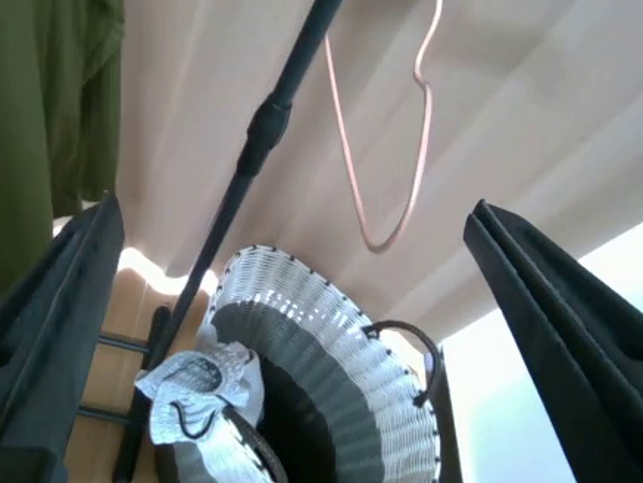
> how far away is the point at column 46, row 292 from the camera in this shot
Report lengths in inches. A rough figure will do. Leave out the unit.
4
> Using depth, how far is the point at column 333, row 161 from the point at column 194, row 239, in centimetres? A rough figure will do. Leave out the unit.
35
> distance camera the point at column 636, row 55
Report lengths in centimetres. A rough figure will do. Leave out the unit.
69
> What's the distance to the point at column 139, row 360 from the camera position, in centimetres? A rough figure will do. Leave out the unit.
100
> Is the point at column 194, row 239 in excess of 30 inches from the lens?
yes
